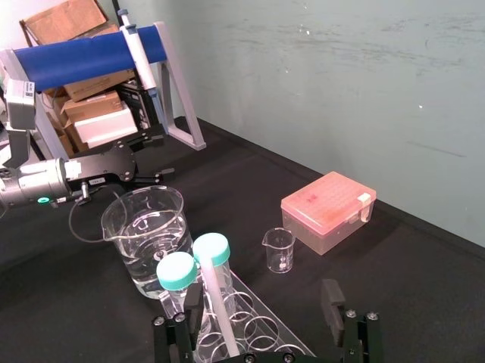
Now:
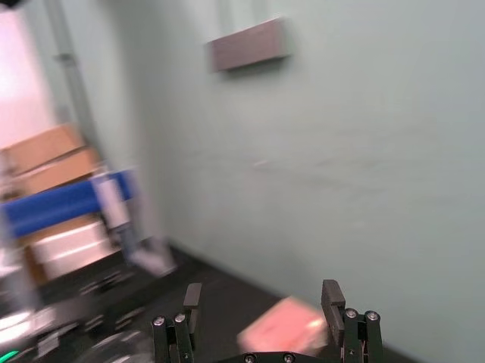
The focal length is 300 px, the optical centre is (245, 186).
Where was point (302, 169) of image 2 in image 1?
[360, 35]
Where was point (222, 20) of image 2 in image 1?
out of view
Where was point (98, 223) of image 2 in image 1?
[128, 110]
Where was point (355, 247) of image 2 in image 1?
[409, 132]
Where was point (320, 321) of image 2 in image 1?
[370, 193]
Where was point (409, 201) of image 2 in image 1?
out of view
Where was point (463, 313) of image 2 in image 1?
out of view
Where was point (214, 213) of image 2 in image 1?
[248, 97]
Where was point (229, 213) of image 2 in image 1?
[265, 96]
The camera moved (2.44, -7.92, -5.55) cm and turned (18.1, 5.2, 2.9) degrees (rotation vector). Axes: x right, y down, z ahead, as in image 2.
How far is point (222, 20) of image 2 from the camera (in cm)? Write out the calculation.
Match in image 1: out of view, so can't triangulate
Depth ≈ 87.3 cm
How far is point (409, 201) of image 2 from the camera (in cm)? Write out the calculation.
Match in image 1: out of view, so can't triangulate
Depth ≈ 65.5 cm
